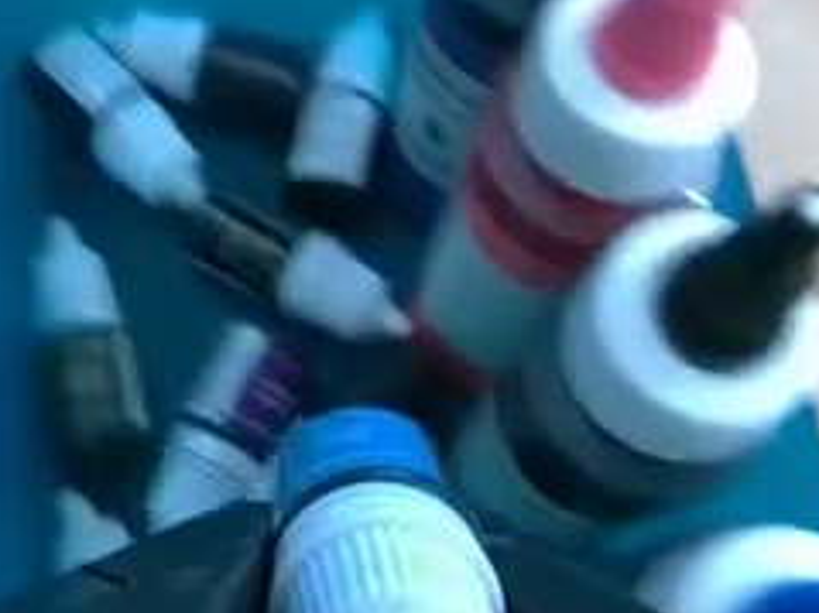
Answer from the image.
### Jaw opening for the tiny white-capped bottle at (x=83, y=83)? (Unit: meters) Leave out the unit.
0.017

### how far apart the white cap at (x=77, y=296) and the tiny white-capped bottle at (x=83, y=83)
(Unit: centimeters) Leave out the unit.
4.6

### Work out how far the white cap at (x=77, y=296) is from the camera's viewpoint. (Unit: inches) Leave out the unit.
8.3

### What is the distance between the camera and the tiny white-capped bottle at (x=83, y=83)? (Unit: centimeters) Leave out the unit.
22.5

